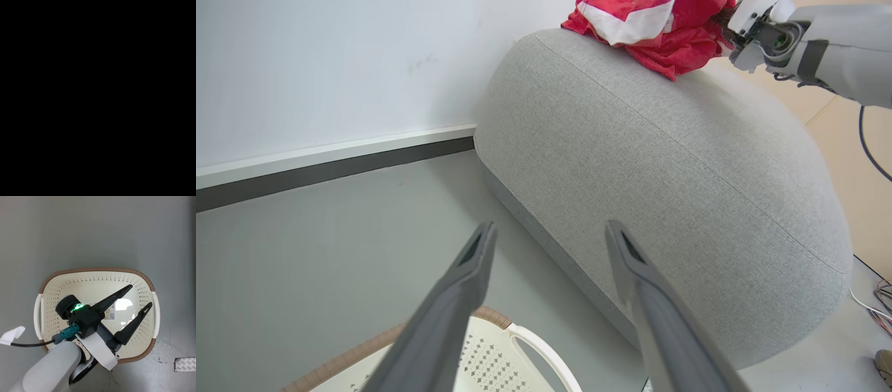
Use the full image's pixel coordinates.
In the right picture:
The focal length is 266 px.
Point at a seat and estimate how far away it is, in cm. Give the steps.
Location: (658, 180)
Edges: (533, 33), (806, 334)
Size in the image = √((806 − 533)² + (334 − 33)²) = 406 px
Physical size ≈ 50.5 cm
Distance = focal length × physical size / size in the image = 266 × 50.5 / 406 = 33.1 cm
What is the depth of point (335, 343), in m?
0.319
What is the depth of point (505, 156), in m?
0.437
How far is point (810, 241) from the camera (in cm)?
26.0
